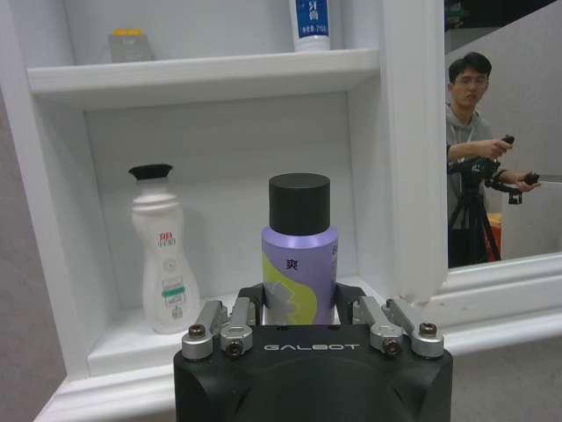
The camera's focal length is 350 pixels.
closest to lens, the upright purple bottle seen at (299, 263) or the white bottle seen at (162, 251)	The upright purple bottle.
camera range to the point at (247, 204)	37.7 cm.
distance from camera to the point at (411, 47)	26.0 cm.
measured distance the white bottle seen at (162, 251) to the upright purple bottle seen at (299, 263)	15.7 cm.
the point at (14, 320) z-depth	35.7 cm.
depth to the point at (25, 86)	24.0 cm.
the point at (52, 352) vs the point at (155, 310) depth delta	6.5 cm.
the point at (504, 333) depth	31.0 cm.
